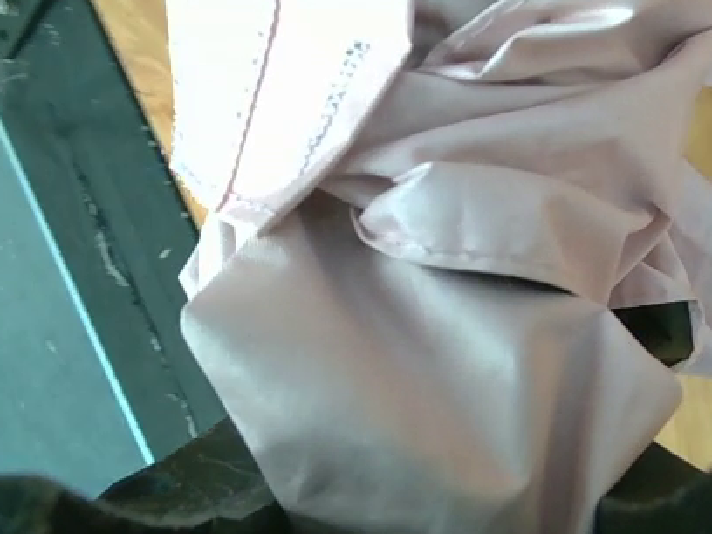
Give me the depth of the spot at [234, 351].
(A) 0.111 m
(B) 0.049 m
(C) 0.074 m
(C) 0.074 m
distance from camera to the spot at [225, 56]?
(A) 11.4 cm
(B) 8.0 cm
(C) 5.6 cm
(B) 8.0 cm
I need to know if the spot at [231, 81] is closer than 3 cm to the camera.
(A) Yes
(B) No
(B) No
